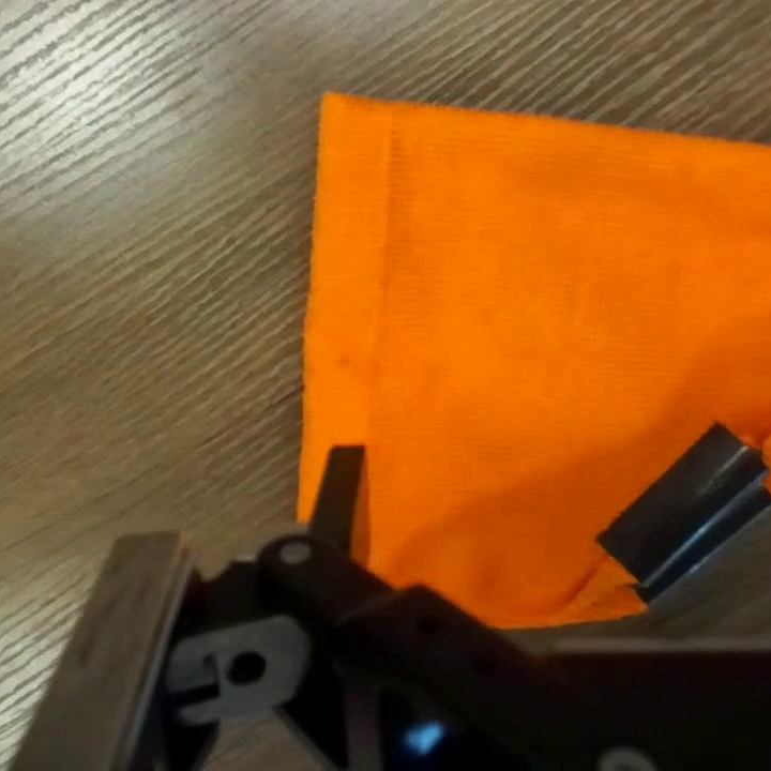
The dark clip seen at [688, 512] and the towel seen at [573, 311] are 2.7 inches apart.
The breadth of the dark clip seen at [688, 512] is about 1.1 inches.
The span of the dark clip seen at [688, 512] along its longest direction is 2.1 inches.
